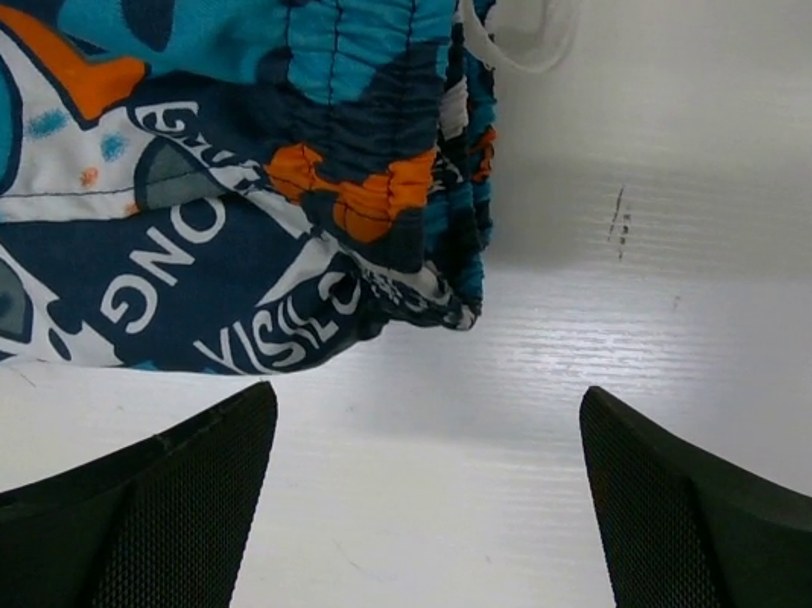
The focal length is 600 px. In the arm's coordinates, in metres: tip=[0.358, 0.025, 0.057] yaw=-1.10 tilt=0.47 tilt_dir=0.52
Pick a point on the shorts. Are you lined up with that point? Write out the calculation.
Shorts: at (254, 143)
Where the gripper would land: (436, 325)
Error right in the picture ≈ -0.040 m
Error up in the picture ≈ 0.060 m
Picture right, in the arm's axes = (cos(yaw), sin(yaw)) = (cos(-1.10), sin(-1.10)) = (0.454, -0.891)
Picture up, in the arm's axes = (-sin(yaw), cos(yaw)) = (0.891, 0.454)
Move = error right · picture right + error up · picture up = -0.040 · (0.454, -0.891) + 0.060 · (0.891, 0.454) = (0.035, 0.063) m
New position = tip + move = (0.358, 0.025) + (0.035, 0.063) = (0.393, 0.088) m
Length of the move = √(0.035² + 0.063²) = 0.072 m
Lined up (within 0.02 m)? 0.072 ≥ 0.02, so no
